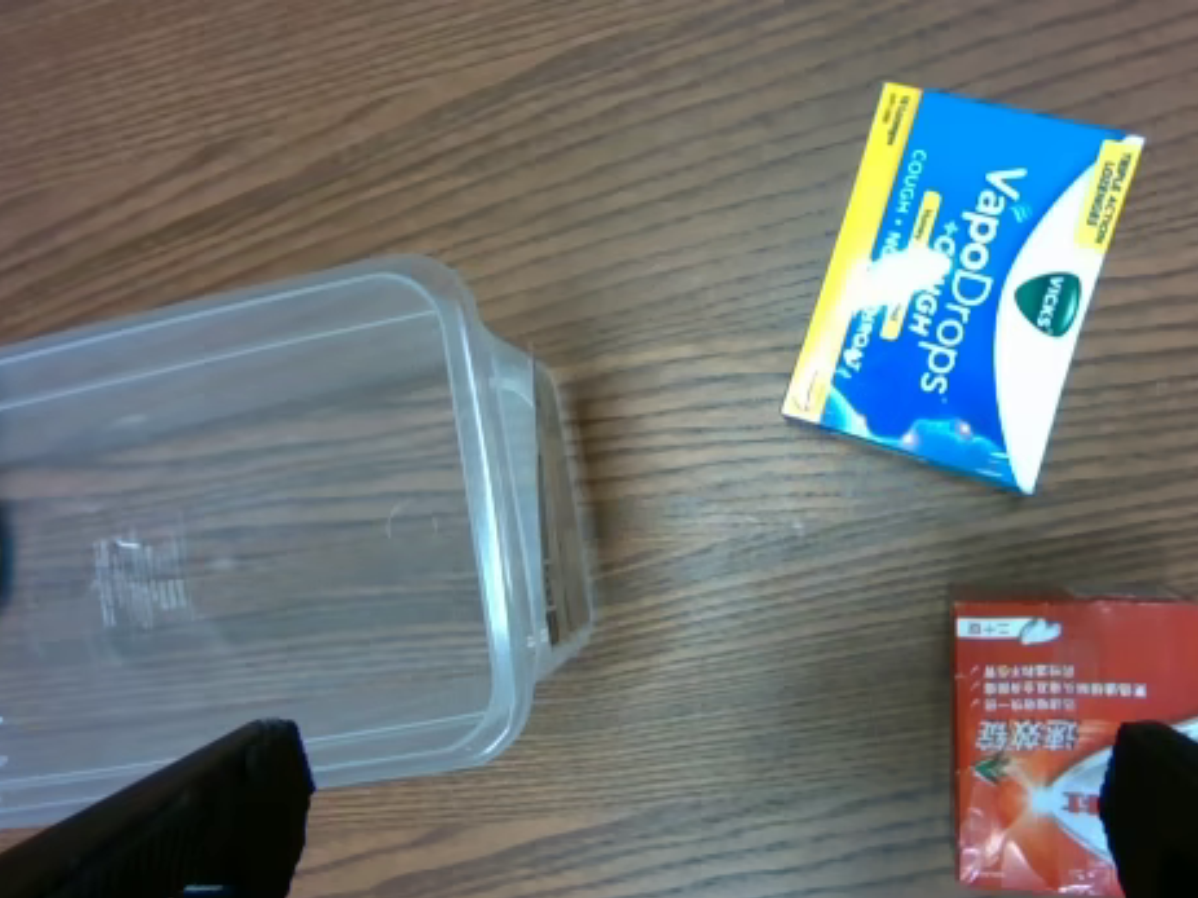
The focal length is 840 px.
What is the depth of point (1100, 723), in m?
0.25
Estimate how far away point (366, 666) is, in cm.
32.4
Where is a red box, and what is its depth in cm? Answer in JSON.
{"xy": [1077, 663], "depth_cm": 24.8}
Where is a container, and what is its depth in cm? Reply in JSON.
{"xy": [262, 461], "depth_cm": 33.5}
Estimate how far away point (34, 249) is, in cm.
36.0
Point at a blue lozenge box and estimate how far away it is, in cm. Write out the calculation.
Position in the image: (992, 190)
Opposite edges: (907, 453), (1015, 110)
Apparent span = √((1015 − 907)² + (453 − 110)²) = 360 px
True span ≈ 11.2 cm
Distance = focal length × true span / apparent span = 840 × 11.2 / 360 = 26.1 cm
